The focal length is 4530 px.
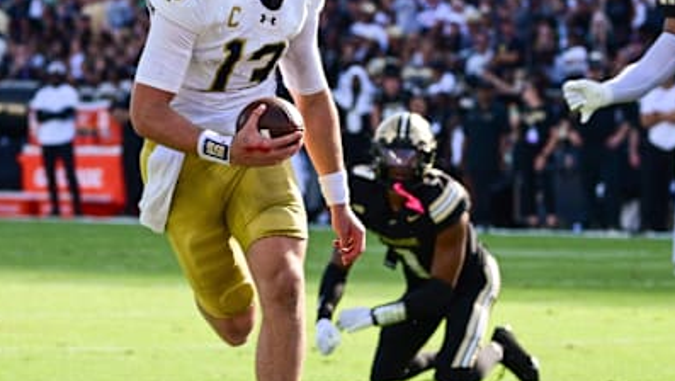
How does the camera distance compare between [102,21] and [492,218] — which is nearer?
[492,218]

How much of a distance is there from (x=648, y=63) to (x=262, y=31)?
407 centimetres

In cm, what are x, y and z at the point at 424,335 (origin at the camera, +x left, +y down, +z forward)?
(-36, 61, 1891)

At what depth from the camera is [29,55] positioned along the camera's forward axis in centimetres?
5492

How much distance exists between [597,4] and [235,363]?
989 inches

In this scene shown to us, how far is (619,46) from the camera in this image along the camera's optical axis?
44.6 meters

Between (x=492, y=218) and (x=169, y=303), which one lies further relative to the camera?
(x=492, y=218)

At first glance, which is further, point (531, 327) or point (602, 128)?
point (602, 128)

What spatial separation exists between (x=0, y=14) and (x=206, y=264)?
143ft

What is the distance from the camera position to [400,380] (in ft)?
63.0

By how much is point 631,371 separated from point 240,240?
7377mm

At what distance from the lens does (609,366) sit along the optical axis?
20363 mm

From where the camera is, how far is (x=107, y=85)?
50437mm

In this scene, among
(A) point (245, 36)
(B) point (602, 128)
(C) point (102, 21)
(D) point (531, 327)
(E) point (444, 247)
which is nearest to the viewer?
(A) point (245, 36)

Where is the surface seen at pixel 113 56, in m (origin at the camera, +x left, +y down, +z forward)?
(2.55, -1.51, 51.41)

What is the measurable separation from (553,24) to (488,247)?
747 cm

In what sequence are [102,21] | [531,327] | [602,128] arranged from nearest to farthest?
[531,327] < [602,128] < [102,21]

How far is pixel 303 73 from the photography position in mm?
13164

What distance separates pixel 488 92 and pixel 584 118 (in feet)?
93.2

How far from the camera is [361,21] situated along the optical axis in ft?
162

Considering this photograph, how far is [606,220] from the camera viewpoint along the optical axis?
4298 centimetres

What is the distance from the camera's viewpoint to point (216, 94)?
512 inches

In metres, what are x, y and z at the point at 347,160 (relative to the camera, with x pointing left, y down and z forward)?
(-0.10, -0.30, 45.60)
